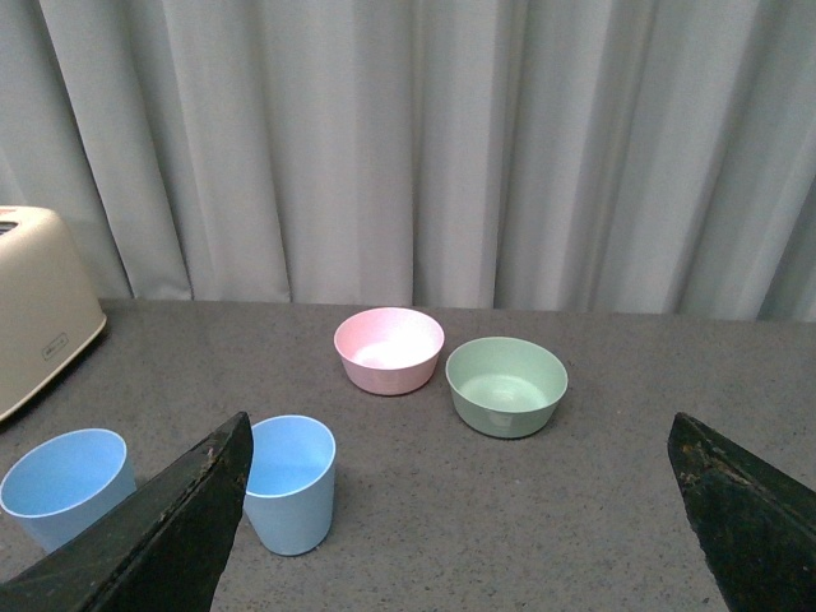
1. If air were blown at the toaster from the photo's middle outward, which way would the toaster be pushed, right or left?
left
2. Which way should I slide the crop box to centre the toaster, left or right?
left
